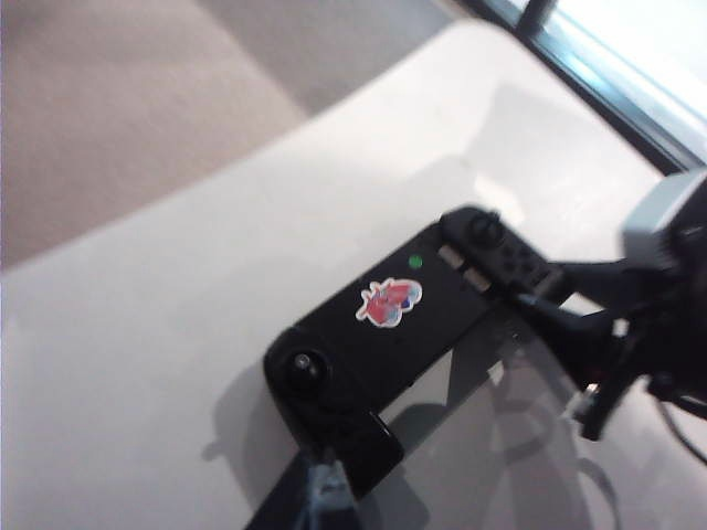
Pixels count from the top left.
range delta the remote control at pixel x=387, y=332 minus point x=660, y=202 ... 7 centimetres
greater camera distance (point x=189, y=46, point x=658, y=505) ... point x=189, y=46
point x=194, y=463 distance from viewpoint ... 31 centimetres
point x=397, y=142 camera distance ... 44 centimetres
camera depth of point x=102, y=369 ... 32 centimetres
